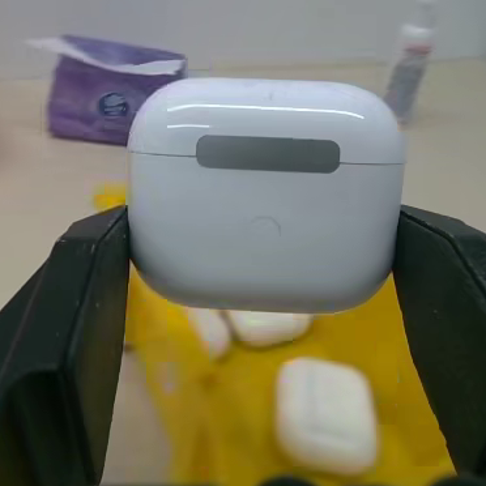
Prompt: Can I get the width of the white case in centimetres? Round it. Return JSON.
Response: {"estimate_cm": 5}

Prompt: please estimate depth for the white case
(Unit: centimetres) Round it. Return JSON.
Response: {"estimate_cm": 9}

